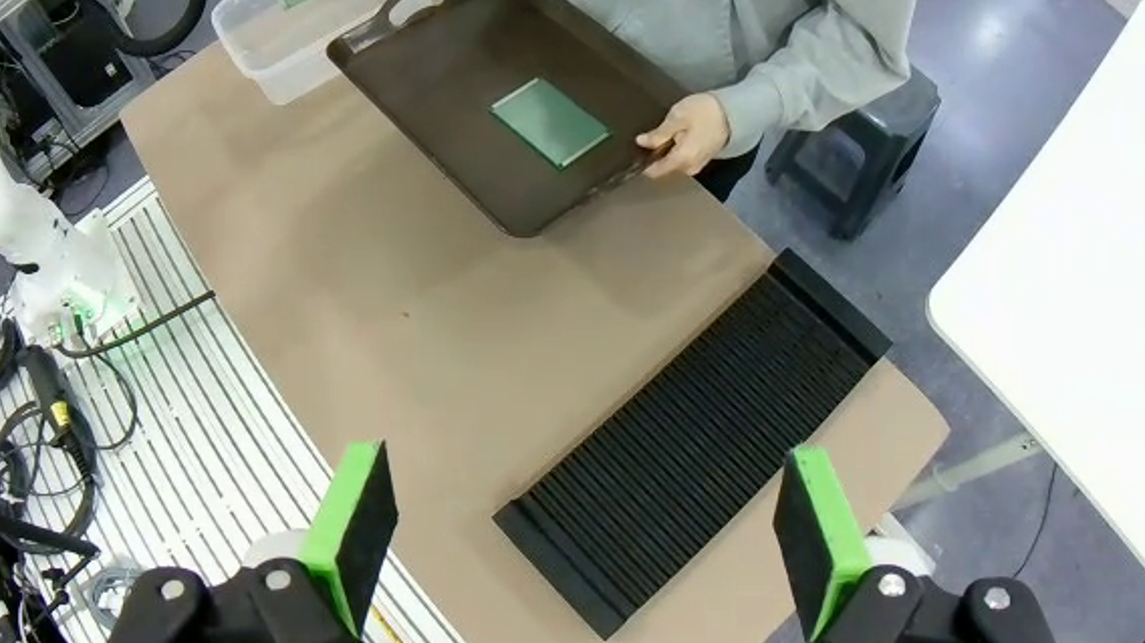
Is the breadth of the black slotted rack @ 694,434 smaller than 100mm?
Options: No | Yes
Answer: No
